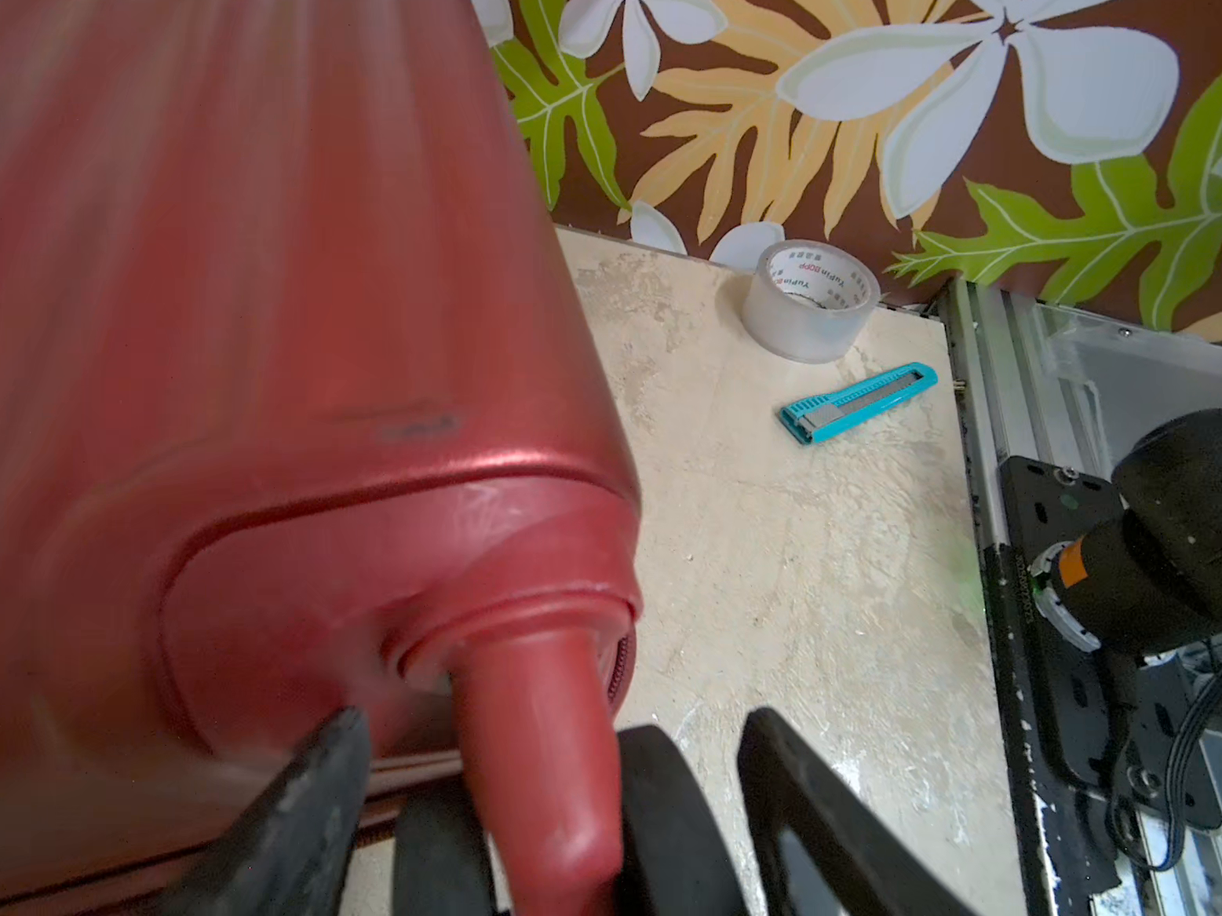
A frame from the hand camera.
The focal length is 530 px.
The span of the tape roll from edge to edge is 9.2 centimeters.
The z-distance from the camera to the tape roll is 41.7 centimeters.
